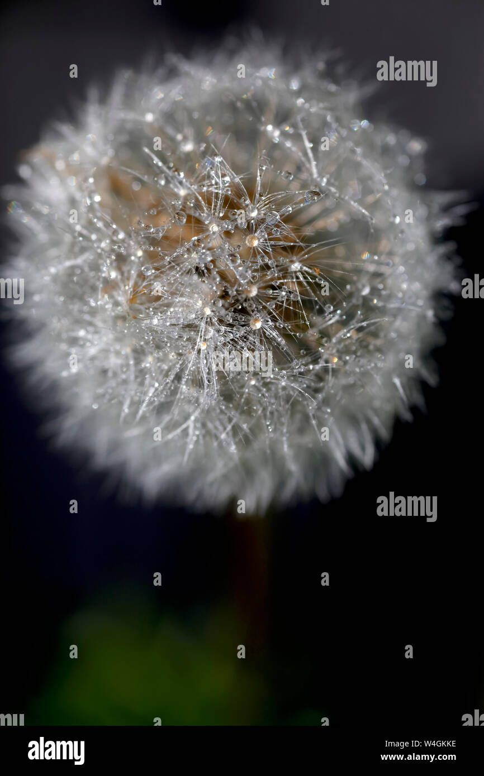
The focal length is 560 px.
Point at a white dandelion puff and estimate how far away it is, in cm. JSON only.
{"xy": [231, 278], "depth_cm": 5.0}
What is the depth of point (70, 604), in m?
0.056
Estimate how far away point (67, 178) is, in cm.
5.4
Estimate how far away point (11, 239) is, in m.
0.055
